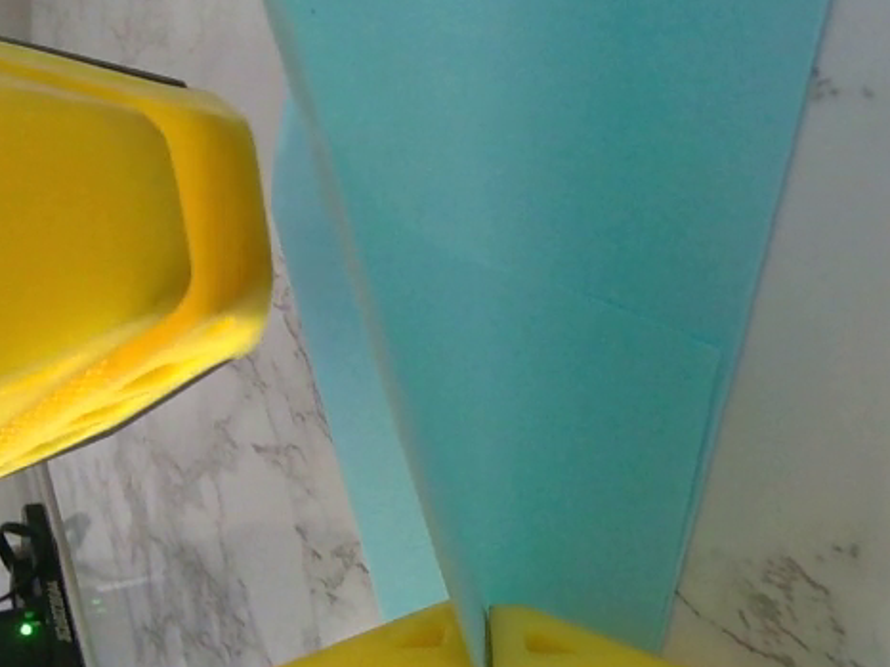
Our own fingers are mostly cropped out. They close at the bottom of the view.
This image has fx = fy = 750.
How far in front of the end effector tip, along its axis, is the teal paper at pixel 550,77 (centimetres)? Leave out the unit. 2.4
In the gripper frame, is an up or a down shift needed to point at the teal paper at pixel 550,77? up
